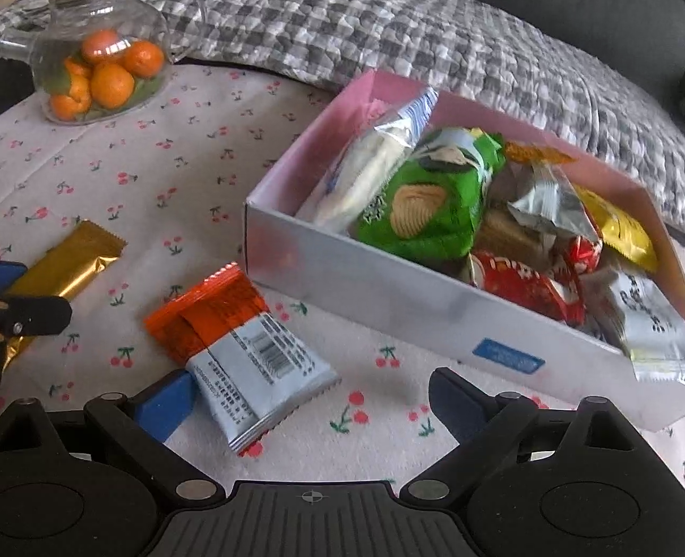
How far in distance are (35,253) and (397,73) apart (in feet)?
0.970

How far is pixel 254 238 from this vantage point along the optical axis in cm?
16.2

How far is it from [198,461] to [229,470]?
0.012m

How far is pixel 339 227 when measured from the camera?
0.542ft

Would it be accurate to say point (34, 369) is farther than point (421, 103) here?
No

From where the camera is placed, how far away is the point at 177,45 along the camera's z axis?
32.2 centimetres

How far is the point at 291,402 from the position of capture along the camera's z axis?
14.1cm

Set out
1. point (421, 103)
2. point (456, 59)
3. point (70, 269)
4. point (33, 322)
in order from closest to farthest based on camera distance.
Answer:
point (33, 322)
point (70, 269)
point (421, 103)
point (456, 59)

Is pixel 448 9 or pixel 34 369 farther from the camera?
pixel 448 9

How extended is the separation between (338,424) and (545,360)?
3.59 inches

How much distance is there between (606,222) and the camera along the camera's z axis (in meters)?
0.211

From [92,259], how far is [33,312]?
51 millimetres

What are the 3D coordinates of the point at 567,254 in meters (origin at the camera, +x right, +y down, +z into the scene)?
(0.120, -0.013, 0.186)

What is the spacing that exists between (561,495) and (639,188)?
310mm

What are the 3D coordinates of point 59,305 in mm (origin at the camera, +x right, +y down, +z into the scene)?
(-126, 12, 145)

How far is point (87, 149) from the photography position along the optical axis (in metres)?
0.244

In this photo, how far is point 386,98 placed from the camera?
11.21 inches

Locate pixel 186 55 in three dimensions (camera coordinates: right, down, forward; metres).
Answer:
(-0.149, -0.220, 0.322)

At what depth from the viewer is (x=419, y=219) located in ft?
0.567

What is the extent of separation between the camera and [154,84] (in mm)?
293

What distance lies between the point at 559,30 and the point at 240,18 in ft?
1.968

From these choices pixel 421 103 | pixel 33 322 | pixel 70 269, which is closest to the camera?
pixel 33 322

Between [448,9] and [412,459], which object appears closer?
[412,459]
